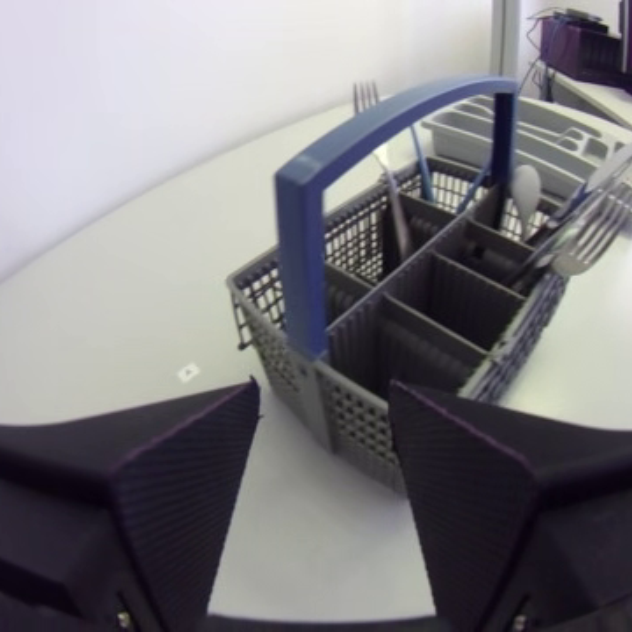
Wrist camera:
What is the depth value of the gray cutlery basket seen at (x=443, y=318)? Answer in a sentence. Relative to the camera, the gray cutlery basket seen at (x=443, y=318) sits at a depth of 27.9cm.
